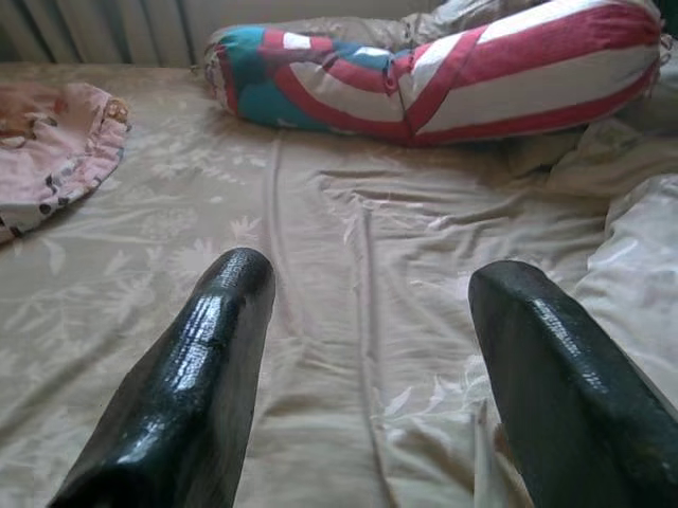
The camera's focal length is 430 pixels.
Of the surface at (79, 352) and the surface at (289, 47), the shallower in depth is the surface at (79, 352).
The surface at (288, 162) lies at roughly 85.0 cm from the camera.
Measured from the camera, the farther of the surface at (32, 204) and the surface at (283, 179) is the surface at (283, 179).
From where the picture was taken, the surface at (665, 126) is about 77.9 cm away.
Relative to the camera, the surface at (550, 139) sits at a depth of 79.6 cm.
